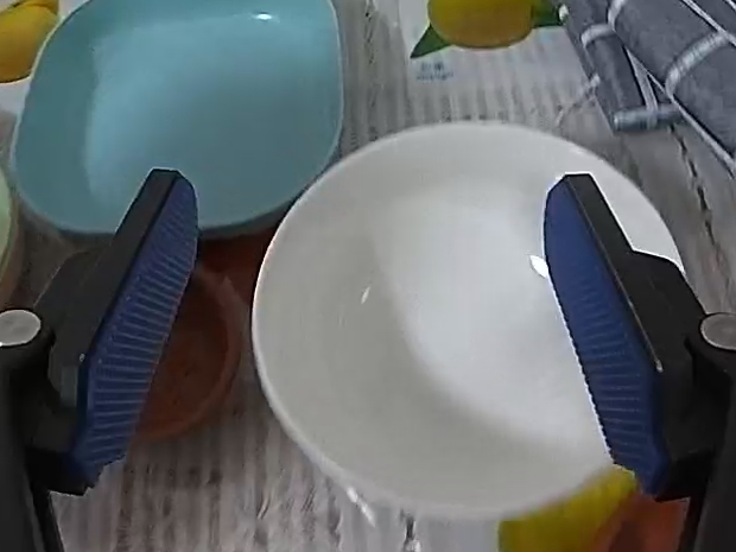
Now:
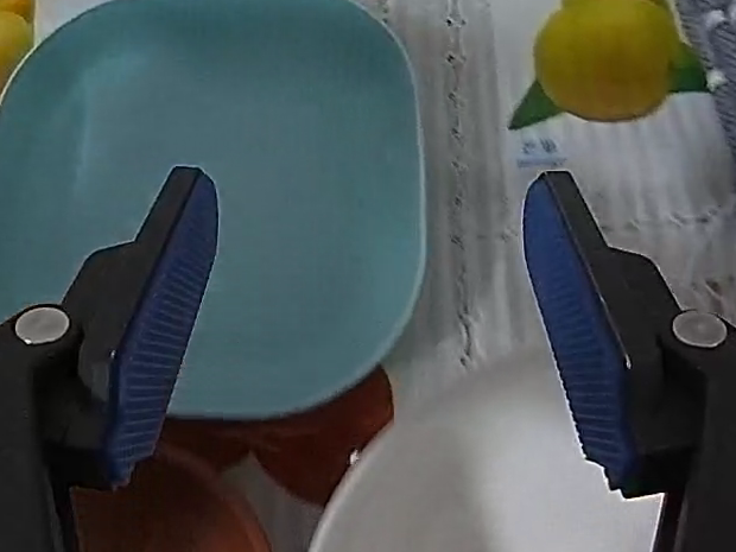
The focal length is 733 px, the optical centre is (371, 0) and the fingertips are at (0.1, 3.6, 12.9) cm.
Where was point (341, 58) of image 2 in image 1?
[285, 11]
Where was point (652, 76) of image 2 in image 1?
[519, 16]
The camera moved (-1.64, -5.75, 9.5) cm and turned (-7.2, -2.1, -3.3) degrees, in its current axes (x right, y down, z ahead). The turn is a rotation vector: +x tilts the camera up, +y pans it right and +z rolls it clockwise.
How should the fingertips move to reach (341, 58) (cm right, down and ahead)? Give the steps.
In image 1: (285, 11)
Lens distortion: small
Corrected for the turn = (285, 11) rotated by (7.2, 2.1, 3.3) degrees = (314, -86)
Disparity in y = -86 - 58 = -144 px
Pixels from centre = -86 - 0 = -86 px
Depth = (focal length * move down - pixels from centre * move ahead) / disparity = (733 * (-5.75) - (-86) * 9.5) / (-144) = (-4214.75 - (-817)) / (-144) = -3397.75 / (-144) = 23.6 cm
Right of the camera = (x - centre x) * depth / focal length = (341 - 371) * 23.6 / 733 = -1.0 cm
Down from the camera = (y - centre y) * depth / focal length = (58 - 0) * 23.6 / 733 = 1.9 cm
From the fingertips = (right, down, depth) - fingertips = (-1.0, 1.9, 23.6) - (0.1, 3.6, 12.9) = (-1.1, -1.7, 10.7) cm
Is that point where the fingertips would close? no
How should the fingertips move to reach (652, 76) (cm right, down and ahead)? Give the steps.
In image 1: (519, 16)
Lens distortion: significant, but it mostly cancels in the depth
Corrected for the turn = (519, 16) rotated by (7.2, 2.1, 3.3) degrees = (549, -67)
Disparity in y = -67 - 76 = -143 px
Pixels from centre = -67 - 0 = -67 px
Depth = (focal length * move down - pixels from centre * move ahead) / disparity = (733 * (-5.75) - (-67) * 9.5) / (-143) = (-4214.75 - (-636.5)) / (-143) = -3578.25 / (-143) = 25.0 cm
Right of the camera ~ 10.1 cm
Down from the camera ~ 2.7 cm
From the fingertips = (right, down, depth) - fingertips = (10.1, 2.7, 25.0) - (0.1, 3.6, 12.9) = (10.0, -0.9, 12.1) cm
Is that point where the fingertips would close? no
